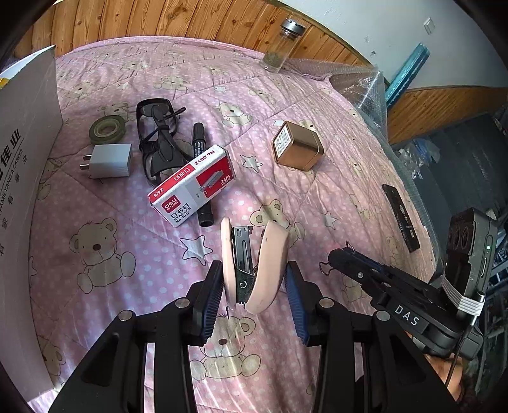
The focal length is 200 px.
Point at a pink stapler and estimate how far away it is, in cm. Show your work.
Location: (251, 286)
Edges: (222, 264), (285, 269)
Size in pixels = √((285 - 222)² + (269 - 264)²) = 63 px
Real size ≈ 3.5 cm
Distance = focal length · real size / size in pixels = 200 · 3.5 / 63 = 11.1 cm
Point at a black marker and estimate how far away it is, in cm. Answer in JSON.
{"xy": [205, 215], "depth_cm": 16.8}
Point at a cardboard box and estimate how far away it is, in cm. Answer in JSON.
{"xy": [198, 181], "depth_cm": 14.4}
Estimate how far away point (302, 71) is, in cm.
57.1
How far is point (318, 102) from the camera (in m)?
0.474
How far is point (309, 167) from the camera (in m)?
0.264
